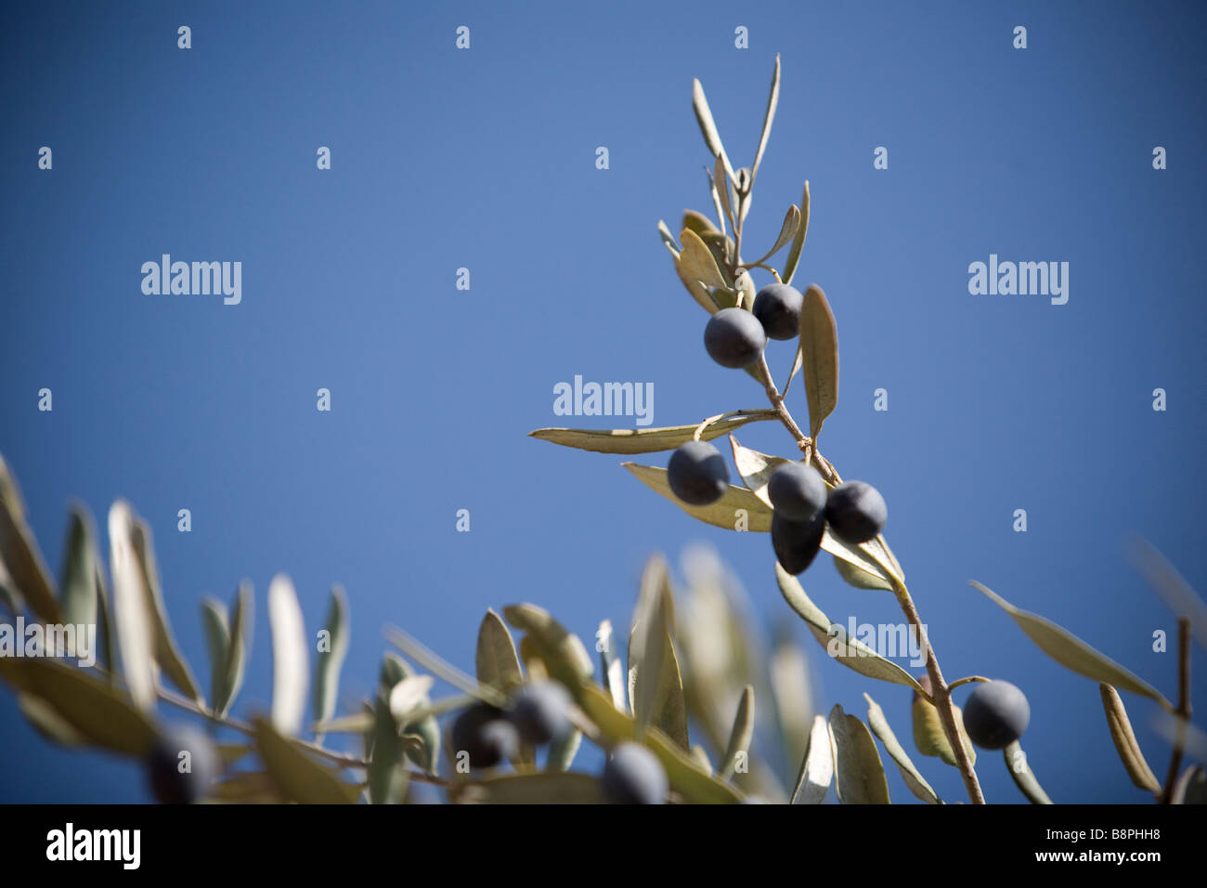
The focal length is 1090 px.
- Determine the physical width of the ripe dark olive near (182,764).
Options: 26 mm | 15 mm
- 15 mm
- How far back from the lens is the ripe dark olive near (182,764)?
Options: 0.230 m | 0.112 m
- 0.230 m
